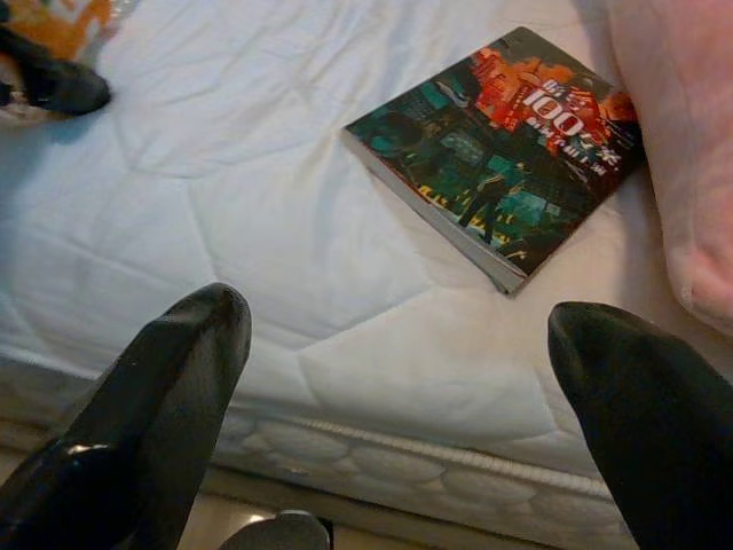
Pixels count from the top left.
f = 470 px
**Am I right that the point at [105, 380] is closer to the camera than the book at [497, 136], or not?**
Yes.

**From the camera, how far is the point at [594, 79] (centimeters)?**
34.0 centimeters.

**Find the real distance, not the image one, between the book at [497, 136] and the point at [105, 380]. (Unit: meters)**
0.278 meters.

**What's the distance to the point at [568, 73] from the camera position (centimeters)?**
33.9 centimeters.

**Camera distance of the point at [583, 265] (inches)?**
10.6 inches.

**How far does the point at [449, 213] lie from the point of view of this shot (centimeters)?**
26.0 centimeters.

